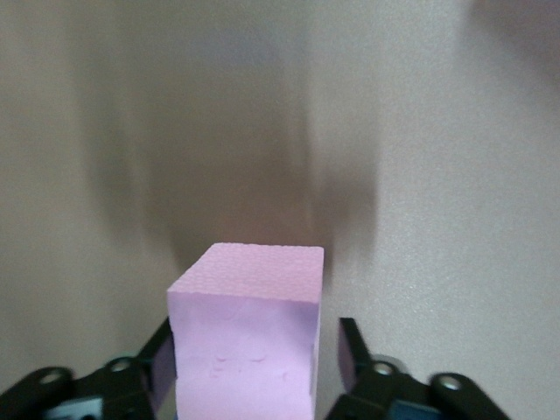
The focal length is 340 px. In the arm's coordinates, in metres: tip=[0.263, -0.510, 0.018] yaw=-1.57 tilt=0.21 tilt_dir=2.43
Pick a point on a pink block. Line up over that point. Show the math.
Pink block: at (243, 306)
Spot straight below the gripper: (261, 341)
Offset right in the image ≈ 0.001 m
Offset up in the image ≈ 0.037 m
Image right, in the arm's axes = (cos(yaw), sin(yaw)) = (cos(-1.57), sin(-1.57)) = (0.001, -1.000)
Image up, in the arm's axes = (-sin(yaw), cos(yaw)) = (1.000, 0.001)
Move = offset right * image right + offset up * image up = 0.001 * (0.001, -1.000) + 0.037 * (1.000, 0.001) = (0.037, -0.001) m
New position = tip + move = (0.263, -0.510) + (0.037, -0.001) = (0.300, -0.511) m
Distance to move = sqrt(0.037^2 + (-0.001)^2) = 0.037 m
Lined up before the move (within 0.02 m)? 0.037 >= 0.02, so no
